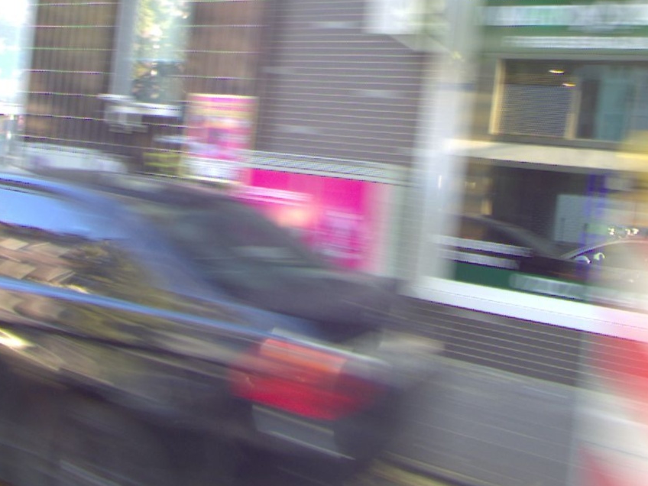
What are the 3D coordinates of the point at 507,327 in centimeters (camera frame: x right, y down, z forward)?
(146, 64, 621)

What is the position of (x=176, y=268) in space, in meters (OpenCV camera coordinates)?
(-0.57, 0.09, 2.86)

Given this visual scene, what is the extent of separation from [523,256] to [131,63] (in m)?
7.84

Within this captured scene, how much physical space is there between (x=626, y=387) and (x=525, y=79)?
305 inches

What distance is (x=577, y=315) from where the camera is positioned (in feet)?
19.6

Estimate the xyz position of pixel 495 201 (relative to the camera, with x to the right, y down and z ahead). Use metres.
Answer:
(3.03, -0.73, 13.71)

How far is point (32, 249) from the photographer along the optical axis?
3.28 metres

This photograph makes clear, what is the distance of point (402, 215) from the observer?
6502 mm

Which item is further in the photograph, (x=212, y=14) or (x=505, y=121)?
(x=505, y=121)

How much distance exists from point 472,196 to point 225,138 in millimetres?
2500

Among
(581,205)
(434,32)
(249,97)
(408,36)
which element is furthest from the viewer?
(581,205)

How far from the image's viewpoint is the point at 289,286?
10.2 feet

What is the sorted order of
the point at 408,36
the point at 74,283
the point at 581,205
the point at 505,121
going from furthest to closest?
the point at 505,121 → the point at 581,205 → the point at 408,36 → the point at 74,283

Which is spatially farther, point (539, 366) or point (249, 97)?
point (249, 97)

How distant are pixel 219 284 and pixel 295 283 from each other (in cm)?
37

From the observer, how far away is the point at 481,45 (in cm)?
629

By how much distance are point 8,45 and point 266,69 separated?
3938 millimetres

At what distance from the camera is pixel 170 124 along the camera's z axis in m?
7.75

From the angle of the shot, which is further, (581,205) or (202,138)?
(581,205)

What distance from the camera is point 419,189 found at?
6530mm

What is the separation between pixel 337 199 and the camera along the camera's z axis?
6224 millimetres

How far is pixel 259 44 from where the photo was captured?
708 cm

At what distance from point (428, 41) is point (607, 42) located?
139 centimetres
